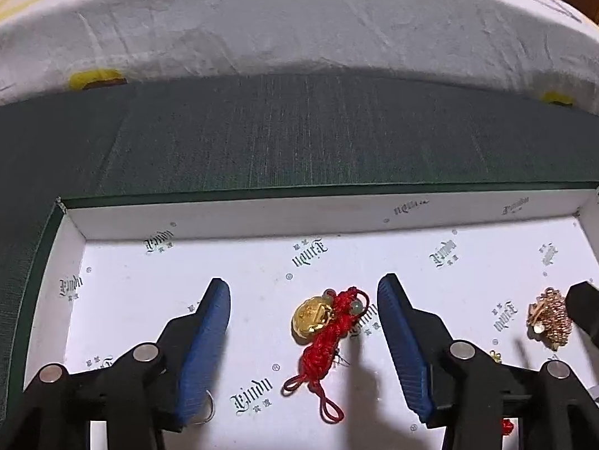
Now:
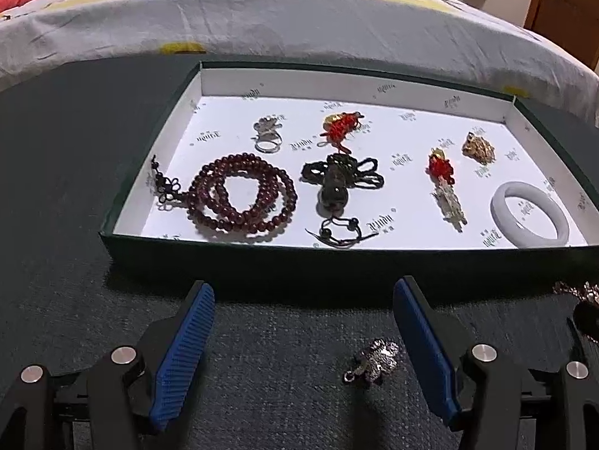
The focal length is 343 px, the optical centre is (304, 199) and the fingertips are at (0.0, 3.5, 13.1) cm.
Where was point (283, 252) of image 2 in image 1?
out of view
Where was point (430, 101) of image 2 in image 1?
[482, 210]
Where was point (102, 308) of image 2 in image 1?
out of view
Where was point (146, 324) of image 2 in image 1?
out of view
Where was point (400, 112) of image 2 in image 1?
[432, 244]
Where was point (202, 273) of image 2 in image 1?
out of view
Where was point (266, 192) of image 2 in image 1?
out of view
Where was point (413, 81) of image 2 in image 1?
[452, 190]
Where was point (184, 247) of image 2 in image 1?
out of view
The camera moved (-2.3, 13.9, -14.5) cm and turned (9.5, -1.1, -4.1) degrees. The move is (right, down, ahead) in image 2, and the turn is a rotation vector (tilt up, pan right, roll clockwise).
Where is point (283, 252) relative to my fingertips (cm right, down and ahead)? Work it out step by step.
Match in image 1: out of view, so can't triangulate
Depth ≈ 13.8 cm
Right of the camera = (x - centre x) · depth / focal length = (283 - 304) · 13.8 / 343 = -0.8 cm
Down from the camera = (y - centre y) · depth / focal length = (252 - 199) · 13.8 / 343 = 2.1 cm
From the fingertips = (right, down, depth) - fingertips = (-0.8, 2.1, 13.8) - (0.0, 3.5, 13.1) = (-0.8, -1.4, 0.7) cm
Would the fingertips close on that exact spot? maybe
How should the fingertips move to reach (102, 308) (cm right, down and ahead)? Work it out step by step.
Match in image 1: out of view, so can't triangulate
Depth ≈ 14.4 cm
Right of the camera ≈ -10.2 cm
Down from the camera ≈ 5.5 cm
From the fingertips = (right, down, depth) - fingertips = (-10.2, 5.5, 14.4) - (0.0, 3.5, 13.1) = (-10.2, 2.0, 1.3) cm
Would the fingertips close on that exact spot? no
